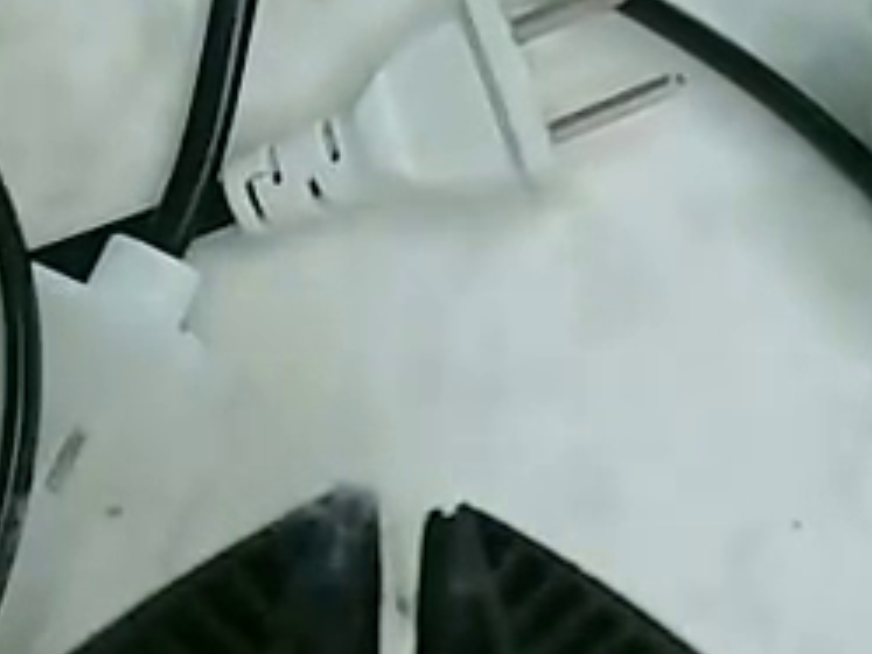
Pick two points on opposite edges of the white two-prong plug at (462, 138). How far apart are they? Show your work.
Real size ≈ 1.9 cm
Endpoints: (402, 49), (499, 191)
Size in pixels = √((499 - 402)² + (191 - 49)²) = 172 px
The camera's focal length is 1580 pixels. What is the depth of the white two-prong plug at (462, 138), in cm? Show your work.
Distance = focal length · real size / size in pixels = 1580 · 1.9 / 172 = 17.5 cm
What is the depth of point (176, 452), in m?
0.167
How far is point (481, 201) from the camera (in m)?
0.182
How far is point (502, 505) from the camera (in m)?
0.177
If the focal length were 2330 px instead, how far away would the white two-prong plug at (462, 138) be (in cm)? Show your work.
Distance = focal length · real size / size in pixels = 2330 · 1.9 / 172 = 25.7 cm
